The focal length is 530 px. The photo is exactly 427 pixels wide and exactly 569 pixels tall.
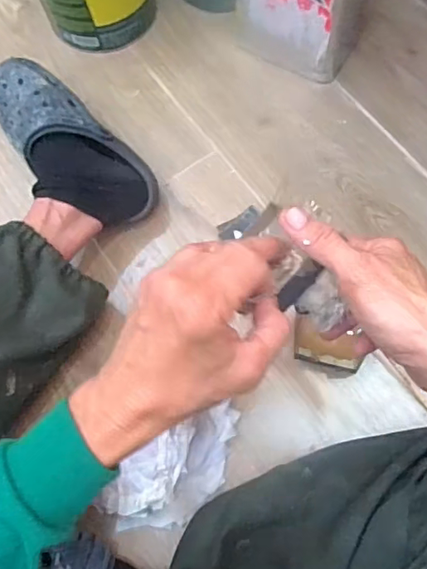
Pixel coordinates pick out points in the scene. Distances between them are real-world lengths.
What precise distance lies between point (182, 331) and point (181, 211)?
0.432 m

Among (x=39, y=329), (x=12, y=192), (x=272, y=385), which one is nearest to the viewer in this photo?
(x=39, y=329)

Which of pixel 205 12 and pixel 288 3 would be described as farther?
pixel 205 12

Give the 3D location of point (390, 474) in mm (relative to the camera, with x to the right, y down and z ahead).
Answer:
(167, 176, 485)

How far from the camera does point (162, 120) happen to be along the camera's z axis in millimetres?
729

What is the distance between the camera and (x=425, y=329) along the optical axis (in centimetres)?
27.6

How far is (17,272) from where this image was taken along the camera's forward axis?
547 mm

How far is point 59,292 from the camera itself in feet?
1.832

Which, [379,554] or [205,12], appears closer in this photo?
[379,554]

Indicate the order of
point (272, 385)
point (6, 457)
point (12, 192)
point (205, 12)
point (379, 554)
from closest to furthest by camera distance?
point (6, 457) → point (379, 554) → point (272, 385) → point (12, 192) → point (205, 12)

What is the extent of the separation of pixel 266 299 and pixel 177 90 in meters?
0.520

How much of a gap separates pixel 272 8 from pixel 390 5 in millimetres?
232

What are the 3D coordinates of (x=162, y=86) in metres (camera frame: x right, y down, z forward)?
(-0.069, -0.284, 0.752)

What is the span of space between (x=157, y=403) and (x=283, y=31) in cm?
56.5

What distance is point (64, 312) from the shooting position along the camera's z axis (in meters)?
0.555

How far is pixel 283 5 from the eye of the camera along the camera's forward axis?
63.7 centimetres

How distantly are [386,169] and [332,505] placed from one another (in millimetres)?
408

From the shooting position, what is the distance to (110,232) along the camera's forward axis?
675 millimetres

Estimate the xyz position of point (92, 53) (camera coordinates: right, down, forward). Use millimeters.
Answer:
(-174, -342, 784)

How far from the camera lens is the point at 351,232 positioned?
2.045 ft

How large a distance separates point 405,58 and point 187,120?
0.323 meters

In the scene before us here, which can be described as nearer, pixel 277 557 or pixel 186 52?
pixel 277 557

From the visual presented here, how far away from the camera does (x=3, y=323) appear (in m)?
0.523
